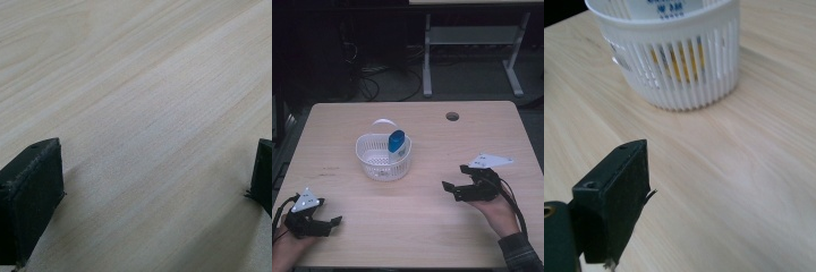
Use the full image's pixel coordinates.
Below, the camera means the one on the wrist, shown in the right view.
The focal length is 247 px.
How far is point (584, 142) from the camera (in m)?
0.253
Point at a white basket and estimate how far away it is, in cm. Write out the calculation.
Position in the image: (677, 79)
Endpoints: (612, 55), (739, 55)
Apparent size = 739 - 612 = 127 px
Real size ≈ 12.5 cm
Distance from the camera = focal length · real size / apparent size = 247 · 12.5 / 127 = 24.3 cm
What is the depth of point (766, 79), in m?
0.286
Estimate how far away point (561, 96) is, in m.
0.308
